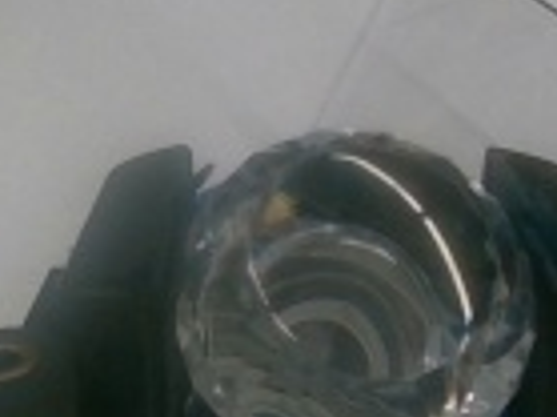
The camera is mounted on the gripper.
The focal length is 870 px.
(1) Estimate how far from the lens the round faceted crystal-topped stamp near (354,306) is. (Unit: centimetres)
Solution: Estimated at 8.6 centimetres.
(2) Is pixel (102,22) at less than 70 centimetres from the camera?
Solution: Yes.
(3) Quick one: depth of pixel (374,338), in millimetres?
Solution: Close to 85 millimetres.
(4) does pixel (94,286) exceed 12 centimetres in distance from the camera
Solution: No.
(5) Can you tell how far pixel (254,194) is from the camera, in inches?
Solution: The camera is 3.6 inches from pixel (254,194).
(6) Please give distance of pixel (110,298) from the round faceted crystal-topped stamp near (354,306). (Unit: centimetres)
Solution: I get 2.5 centimetres.
